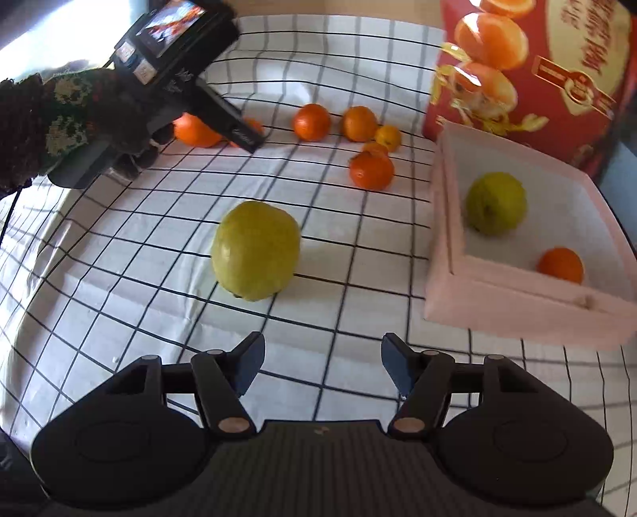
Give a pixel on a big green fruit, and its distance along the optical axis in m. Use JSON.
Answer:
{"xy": [255, 251], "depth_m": 0.172}

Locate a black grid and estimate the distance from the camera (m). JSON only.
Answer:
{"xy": [358, 247], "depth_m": 0.242}

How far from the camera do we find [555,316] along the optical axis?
15.6 cm

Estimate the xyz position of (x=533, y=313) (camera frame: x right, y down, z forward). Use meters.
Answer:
(0.142, 0.030, 0.161)

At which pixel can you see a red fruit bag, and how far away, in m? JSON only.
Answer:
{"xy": [538, 80], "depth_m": 0.212}

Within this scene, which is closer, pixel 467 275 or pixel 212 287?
pixel 467 275

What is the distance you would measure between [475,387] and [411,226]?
0.655 ft

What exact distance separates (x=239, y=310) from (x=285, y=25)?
41.5 cm

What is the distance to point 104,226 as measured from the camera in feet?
0.86

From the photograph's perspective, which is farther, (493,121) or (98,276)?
(493,121)

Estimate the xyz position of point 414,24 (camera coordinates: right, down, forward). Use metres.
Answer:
(0.128, -0.337, 0.291)

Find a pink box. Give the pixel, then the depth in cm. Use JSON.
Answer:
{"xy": [518, 306], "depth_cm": 16.0}

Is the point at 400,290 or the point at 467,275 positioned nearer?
the point at 467,275

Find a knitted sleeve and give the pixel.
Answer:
[20,133]

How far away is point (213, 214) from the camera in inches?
10.56

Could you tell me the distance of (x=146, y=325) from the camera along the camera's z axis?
0.635 feet

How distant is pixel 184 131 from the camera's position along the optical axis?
1.044ft

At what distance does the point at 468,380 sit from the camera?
7.7 centimetres

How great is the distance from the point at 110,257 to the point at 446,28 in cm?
45.5

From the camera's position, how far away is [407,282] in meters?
0.22

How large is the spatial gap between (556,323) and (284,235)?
0.661ft

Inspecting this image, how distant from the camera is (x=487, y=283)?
15.4 cm
